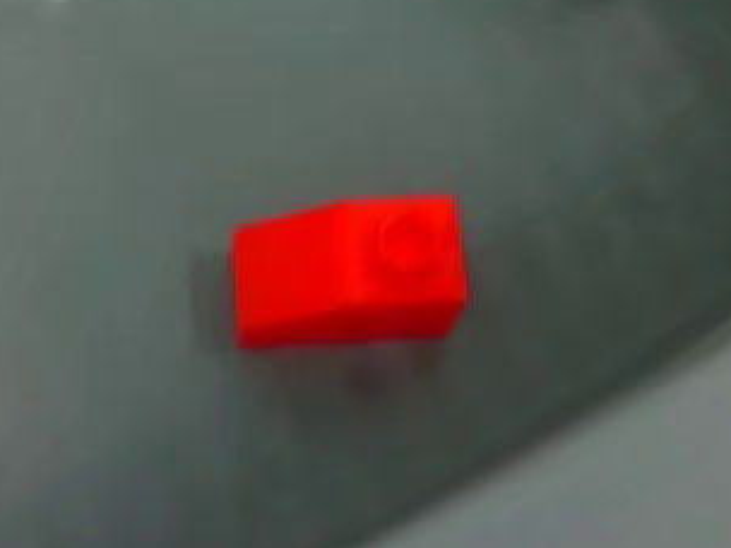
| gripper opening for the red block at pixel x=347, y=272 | 3.3 cm |
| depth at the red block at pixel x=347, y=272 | 19.7 cm |
